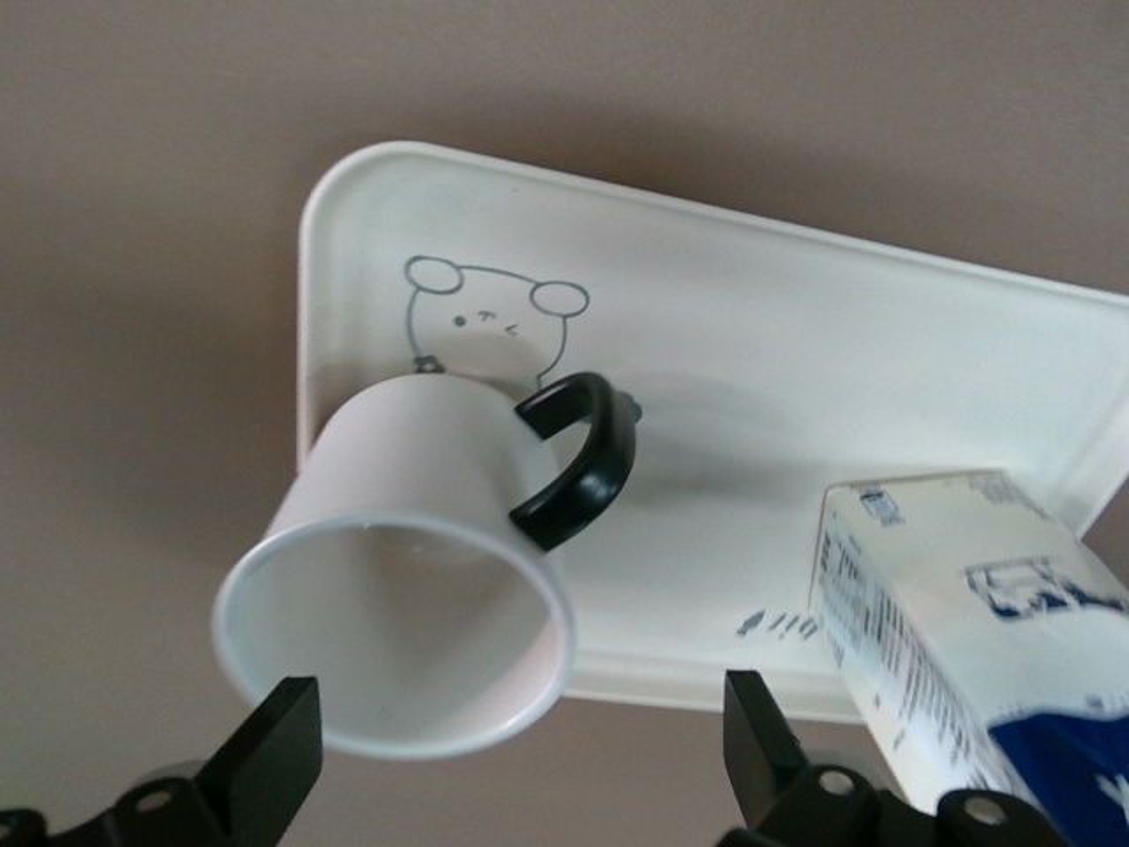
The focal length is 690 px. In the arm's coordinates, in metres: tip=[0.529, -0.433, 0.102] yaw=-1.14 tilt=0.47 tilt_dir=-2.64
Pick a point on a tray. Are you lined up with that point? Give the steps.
Tray: pixel (794, 360)
Going straight down, the gripper lands at: (530, 446)
Error right in the image ≈ 0.095 m
Error up in the image ≈ 0.031 m
Image right, in the arm's axes = (cos(yaw), sin(yaw)) = (cos(-1.14), sin(-1.14)) = (0.418, -0.909)
Image up, in the arm's axes = (-sin(yaw), cos(yaw)) = (0.909, 0.418)
Move = error right * image right + error up * image up = 0.095 * (0.418, -0.909) + 0.031 * (0.909, 0.418) = (0.068, -0.073) m
New position = tip + move = (0.529, -0.433) + (0.068, -0.073) = (0.597, -0.506) m
Distance to move = sqrt(0.068^2 + (-0.073)^2) = 0.100 m
Lined up (within 0.02 m)? 0.100 >= 0.02, so no
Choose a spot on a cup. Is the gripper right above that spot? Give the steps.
Cup: pixel (397, 583)
Going straight down, the gripper lands at: (530, 446)
Error right in the image ≈ -0.050 m
Error up in the image ≈ -0.040 m
Image right, in the arm's axes = (cos(yaw), sin(yaw)) = (cos(-1.14), sin(-1.14)) = (0.418, -0.909)
Image up, in the arm's axes = (-sin(yaw), cos(yaw)) = (0.909, 0.418)
Move = error right * image right + error up * image up = -0.050 * (0.418, -0.909) + (-0.040) * (0.909, 0.418) = (-0.057, 0.029) m
New position = tip + move = (0.529, -0.433) + (-0.057, 0.029) = (0.472, -0.404) m
Distance to move = sqrt((-0.057)^2 + 0.029^2) = 0.064 m
Lined up (within 0.02 m)? 0.064 >= 0.02, so no
